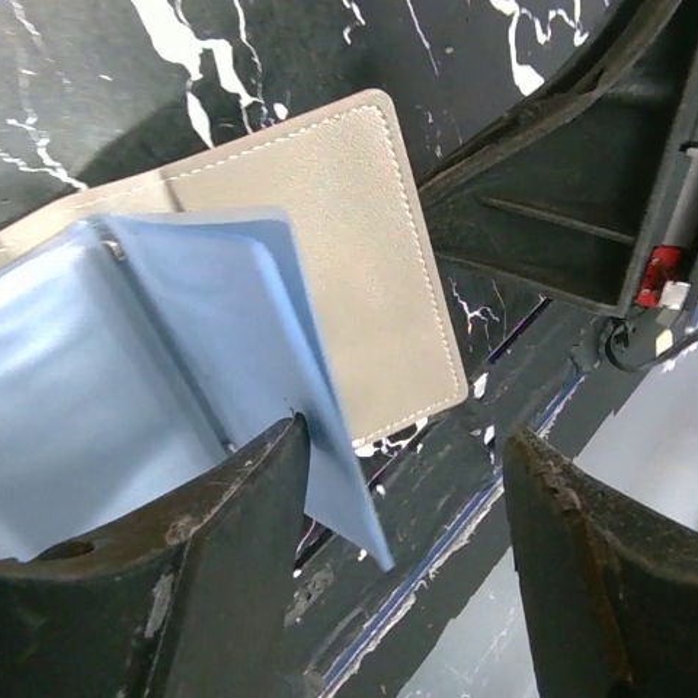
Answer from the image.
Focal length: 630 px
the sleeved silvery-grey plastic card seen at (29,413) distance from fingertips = 8.8 centimeters
